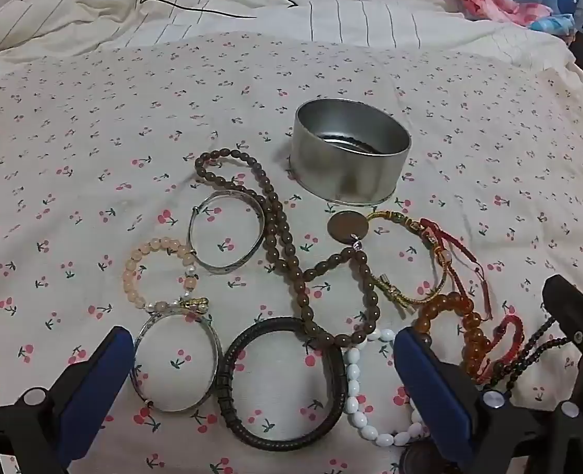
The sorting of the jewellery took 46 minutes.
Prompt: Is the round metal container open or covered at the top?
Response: Open at the top

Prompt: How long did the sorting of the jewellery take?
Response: The sorting of the jewellery took 46 minutes.

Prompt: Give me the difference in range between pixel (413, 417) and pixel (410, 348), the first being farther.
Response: approx. 4.4 centimetres

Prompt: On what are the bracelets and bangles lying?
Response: On a patterned white cloth

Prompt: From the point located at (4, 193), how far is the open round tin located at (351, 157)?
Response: approx. 28.2 centimetres

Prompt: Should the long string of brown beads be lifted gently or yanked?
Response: Gently

